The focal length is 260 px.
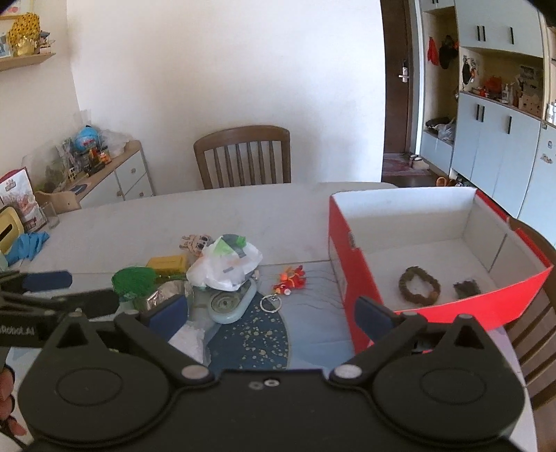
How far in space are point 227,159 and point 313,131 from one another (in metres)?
0.450

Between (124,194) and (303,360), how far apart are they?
1.087 metres

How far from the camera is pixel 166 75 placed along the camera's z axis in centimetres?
99.3

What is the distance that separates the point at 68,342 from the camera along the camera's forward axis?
0.061 m

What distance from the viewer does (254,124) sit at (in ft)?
3.871

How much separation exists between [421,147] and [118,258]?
3.160 meters

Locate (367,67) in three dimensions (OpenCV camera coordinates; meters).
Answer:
(0.464, -0.828, 1.000)

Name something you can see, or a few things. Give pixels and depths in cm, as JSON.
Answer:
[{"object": "red cardboard box", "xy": [431, 250], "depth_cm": 38.7}]

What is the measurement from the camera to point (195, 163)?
128.0 cm

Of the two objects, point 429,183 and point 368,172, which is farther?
point 429,183

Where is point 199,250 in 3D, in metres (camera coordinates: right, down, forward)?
(-0.122, 0.022, 0.423)

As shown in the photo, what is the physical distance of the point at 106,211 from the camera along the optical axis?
64.2 centimetres

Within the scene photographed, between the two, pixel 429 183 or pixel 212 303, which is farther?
pixel 429 183

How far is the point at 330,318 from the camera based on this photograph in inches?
12.45

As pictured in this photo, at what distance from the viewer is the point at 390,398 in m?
0.044

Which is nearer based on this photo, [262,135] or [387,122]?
[262,135]

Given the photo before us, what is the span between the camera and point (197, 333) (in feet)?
0.976

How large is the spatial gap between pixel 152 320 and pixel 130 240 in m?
0.490
